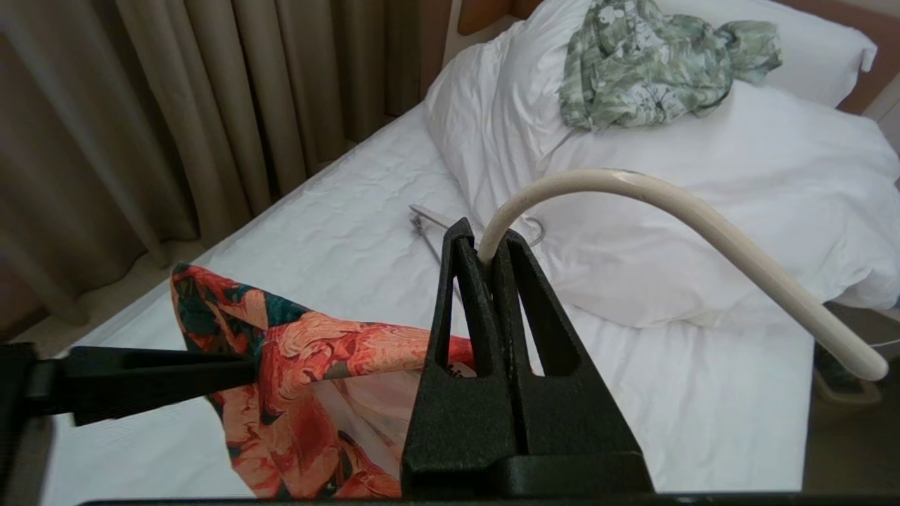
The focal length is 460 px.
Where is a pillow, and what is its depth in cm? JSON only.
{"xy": [806, 61], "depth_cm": 109.2}
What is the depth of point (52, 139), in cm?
121.8
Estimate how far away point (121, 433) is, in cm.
71.0
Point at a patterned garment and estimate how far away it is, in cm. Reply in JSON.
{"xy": [653, 63], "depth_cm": 83.9}
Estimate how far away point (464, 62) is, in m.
1.168
